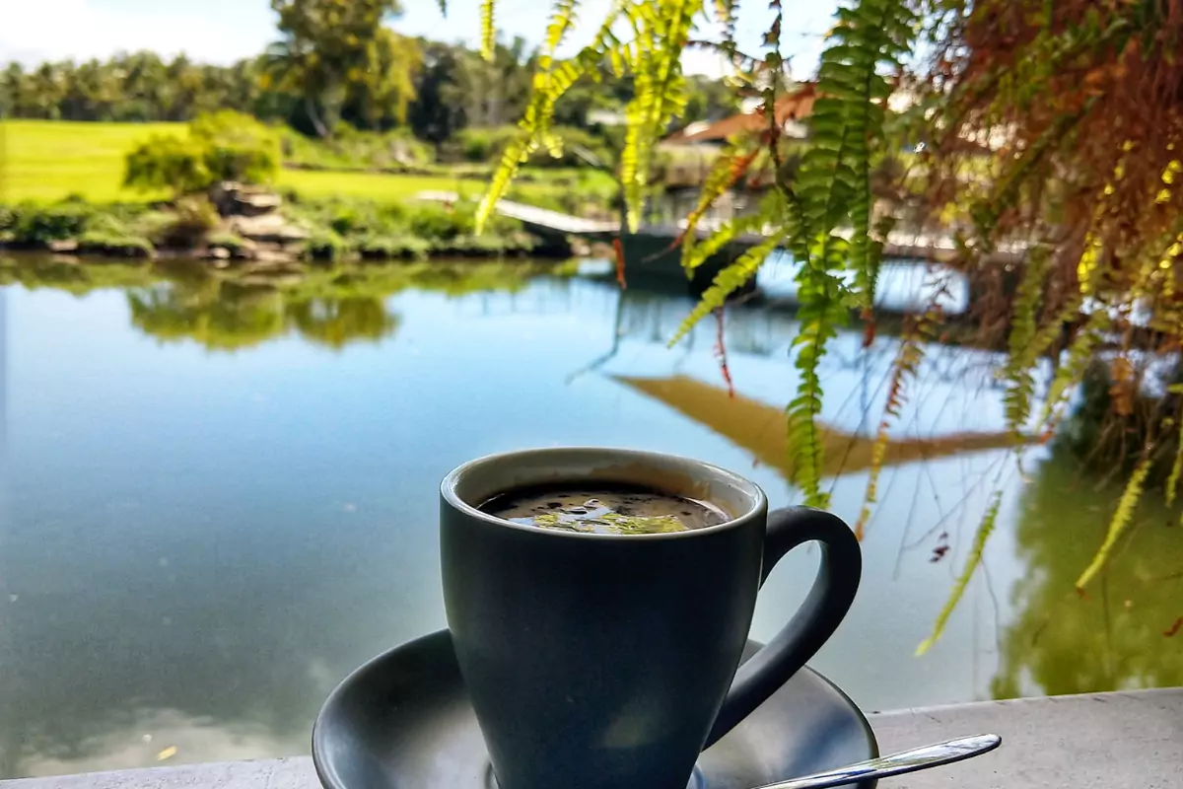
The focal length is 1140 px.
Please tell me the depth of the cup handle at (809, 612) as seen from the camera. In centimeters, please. about 30.8 centimeters
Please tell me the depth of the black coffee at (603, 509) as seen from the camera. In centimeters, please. about 30.2 centimeters
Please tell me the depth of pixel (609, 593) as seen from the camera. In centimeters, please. about 26.0 centimeters
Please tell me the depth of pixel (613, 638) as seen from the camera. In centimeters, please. about 26.3 centimeters
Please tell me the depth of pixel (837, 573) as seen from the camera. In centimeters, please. about 30.3 centimeters
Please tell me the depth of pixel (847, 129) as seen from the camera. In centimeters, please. about 29.6 centimeters
